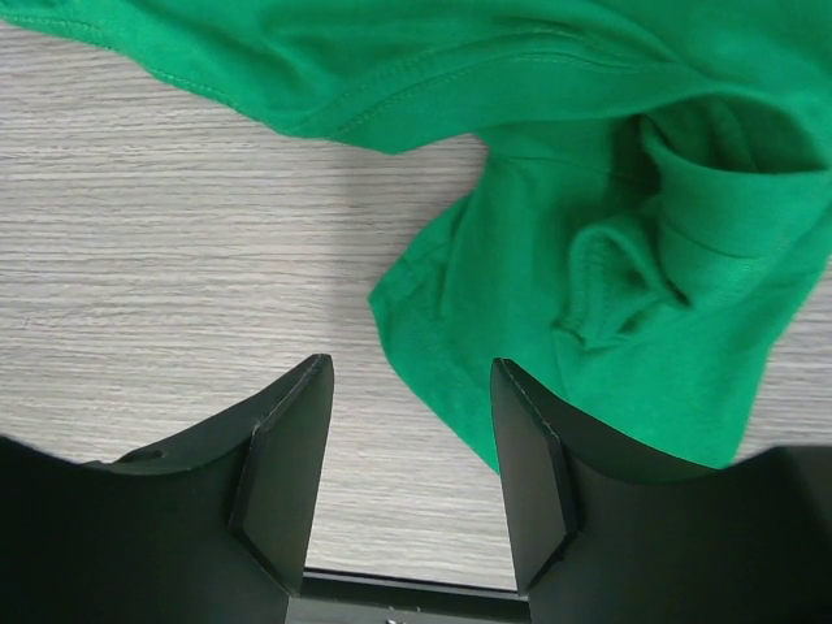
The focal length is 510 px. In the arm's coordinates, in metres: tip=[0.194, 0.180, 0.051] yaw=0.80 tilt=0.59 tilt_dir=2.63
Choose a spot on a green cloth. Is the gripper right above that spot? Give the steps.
Green cloth: at (640, 241)
Where the gripper would land: (425, 336)
Gap right in the image ≈ 0.061 m
Gap up in the image ≈ 0.039 m
Image right, in the arm's axes = (cos(yaw), sin(yaw)) = (cos(0.80), sin(0.80)) = (0.697, 0.717)
Image up, in the arm's axes = (-sin(yaw), cos(yaw)) = (-0.717, 0.697)
Move = gap right × image right + gap up × image up = 0.061 × (0.697, 0.717) + 0.039 × (-0.717, 0.697) = (0.015, 0.071) m
Target = tip + move = (0.194, 0.180) + (0.015, 0.071) = (0.209, 0.251) m
Distance to move = √(0.015² + 0.071²) = 0.073 m
Lined up (within 0.02 m)? 0.073 ≥ 0.02, so no
